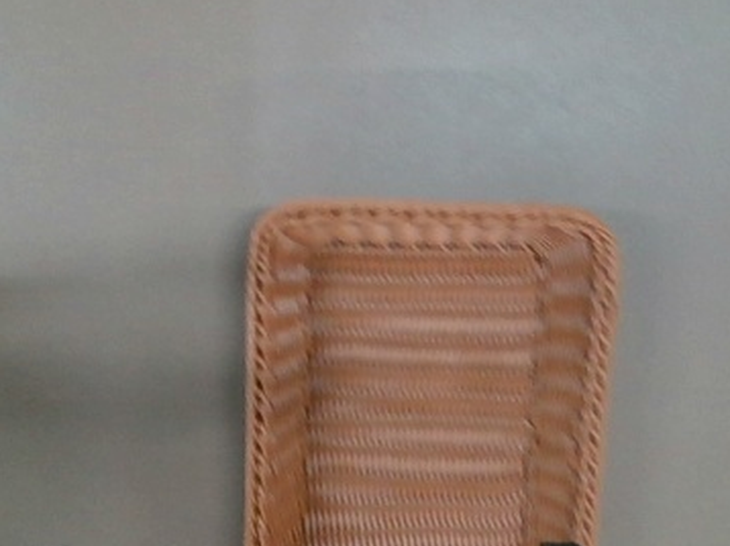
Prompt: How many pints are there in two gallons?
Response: 16 pints

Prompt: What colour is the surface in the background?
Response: The surface is a dull grey.

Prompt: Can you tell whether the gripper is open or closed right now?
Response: No, can't tell from this view

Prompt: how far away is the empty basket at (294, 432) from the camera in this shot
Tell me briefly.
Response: From the lens, the empty basket at (294, 432) is about 23.0 inches away.

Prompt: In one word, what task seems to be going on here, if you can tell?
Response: Unclear

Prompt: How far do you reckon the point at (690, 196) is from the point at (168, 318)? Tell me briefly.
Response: Going straight from the point at (690, 196) to the point at (168, 318) covers 15.6 inches.

